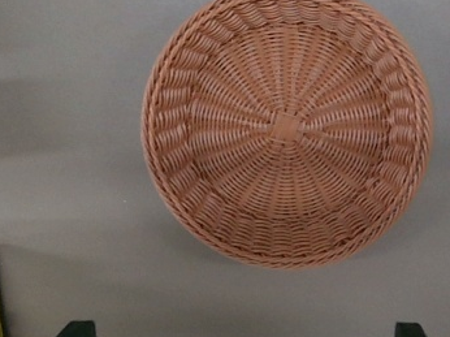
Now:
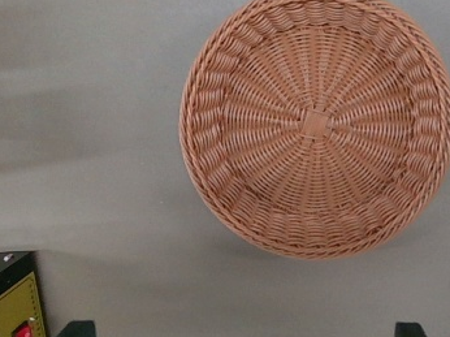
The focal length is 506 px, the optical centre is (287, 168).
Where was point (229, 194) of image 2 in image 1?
[193, 197]
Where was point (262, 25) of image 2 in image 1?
[231, 21]
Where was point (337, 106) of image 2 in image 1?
[309, 110]
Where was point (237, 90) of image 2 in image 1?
[205, 88]
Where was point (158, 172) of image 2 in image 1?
[121, 170]
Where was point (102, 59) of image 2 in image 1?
[64, 49]
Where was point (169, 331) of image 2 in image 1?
[130, 332]
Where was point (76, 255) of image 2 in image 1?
[35, 251]
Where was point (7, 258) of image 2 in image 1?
out of view
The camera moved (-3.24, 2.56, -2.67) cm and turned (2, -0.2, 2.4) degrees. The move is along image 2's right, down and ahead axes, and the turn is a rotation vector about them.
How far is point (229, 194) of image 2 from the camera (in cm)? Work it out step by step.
In image 1: (193, 197)
Lens distortion: small
Corrected for the turn = (193, 197) rotated by (-2, 0.2, -2.4) degrees = (196, 219)
Parallax in x = 196 - 229 = -33 px
Pixels from centre = 196 - 287 = -91 px
Depth = (focal length * move right - pixels from centre * move ahead) / parallax = (506 * (-3.24) - (-91) * (-2.67)) / (-33) = (-1639.44 - 242.97) / (-33) = -1882.41 / (-33) = 57.0 cm
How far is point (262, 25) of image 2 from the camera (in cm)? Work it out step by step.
In image 1: (231, 21)
Lens distortion: small
Corrected for the turn = (231, 21) rotated by (-2, 0.2, -2.4) degrees = (228, 42)
Parallax in x = 228 - 262 = -34 px
Pixels from centre = 228 - 287 = -59 px
Depth = (focal length * move right - pixels from centre * move ahead) / parallax = (506 * (-3.24) - (-59) * (-2.67)) / (-34) = (-1639.44 - 157.53) / (-34) = -1796.97 / (-34) = 52.9 cm
